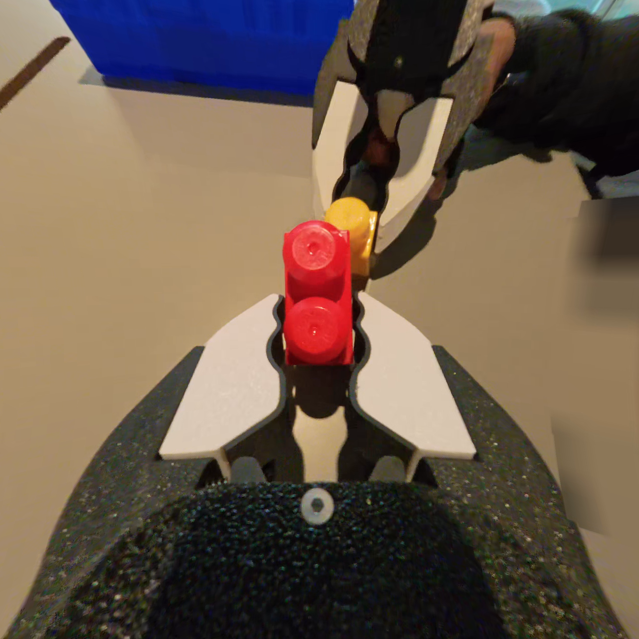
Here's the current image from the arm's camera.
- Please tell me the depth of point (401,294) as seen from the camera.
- About 206mm from the camera.
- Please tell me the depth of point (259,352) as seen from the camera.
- About 91mm from the camera.
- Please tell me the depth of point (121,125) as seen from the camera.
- About 274mm from the camera.
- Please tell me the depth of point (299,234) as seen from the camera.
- About 111mm from the camera.
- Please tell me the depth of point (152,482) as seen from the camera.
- About 57mm from the camera.
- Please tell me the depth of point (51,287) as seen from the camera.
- About 196mm from the camera.
